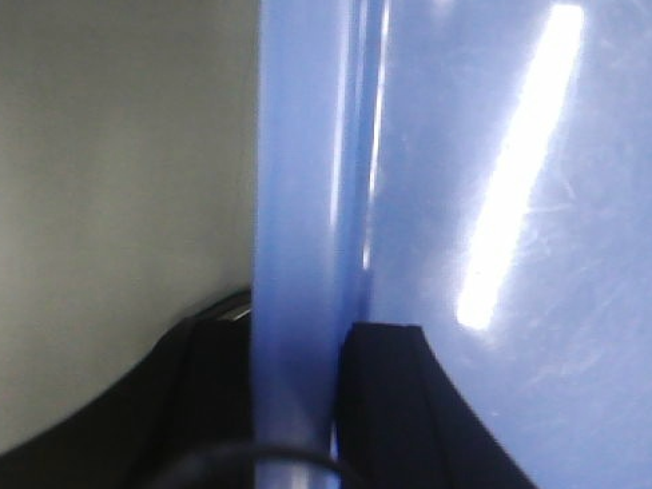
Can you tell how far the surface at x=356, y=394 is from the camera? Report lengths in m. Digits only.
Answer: 0.093
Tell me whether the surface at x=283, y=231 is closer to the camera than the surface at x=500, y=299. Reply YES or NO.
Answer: YES
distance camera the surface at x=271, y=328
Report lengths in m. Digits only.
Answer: 0.104
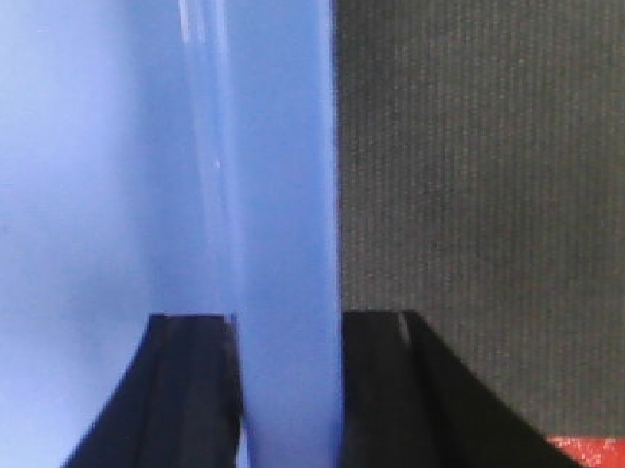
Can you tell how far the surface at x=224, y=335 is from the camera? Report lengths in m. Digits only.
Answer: 0.102
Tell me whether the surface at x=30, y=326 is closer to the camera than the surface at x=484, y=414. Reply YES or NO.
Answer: NO
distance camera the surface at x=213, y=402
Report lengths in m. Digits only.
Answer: 0.088
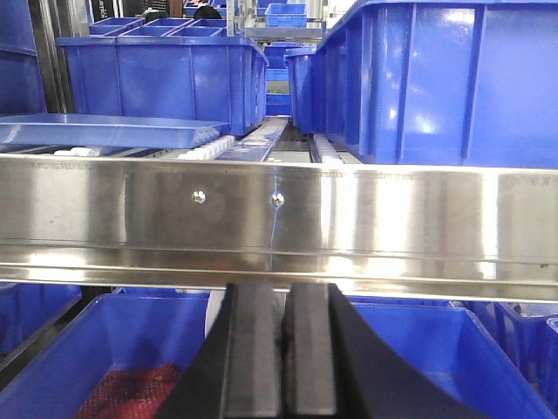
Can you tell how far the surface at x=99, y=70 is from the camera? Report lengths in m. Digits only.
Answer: 0.776
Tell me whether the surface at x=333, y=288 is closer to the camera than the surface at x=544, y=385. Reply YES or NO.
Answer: YES
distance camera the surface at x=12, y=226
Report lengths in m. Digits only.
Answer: 0.330
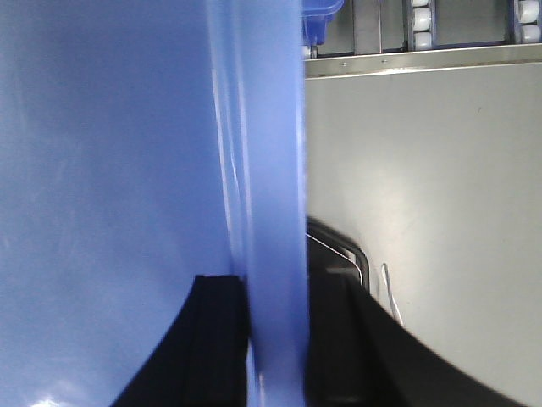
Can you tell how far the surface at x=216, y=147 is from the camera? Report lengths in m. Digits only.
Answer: 0.168
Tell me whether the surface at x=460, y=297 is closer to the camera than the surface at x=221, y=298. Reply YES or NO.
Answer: NO
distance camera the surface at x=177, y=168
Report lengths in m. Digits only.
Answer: 0.169
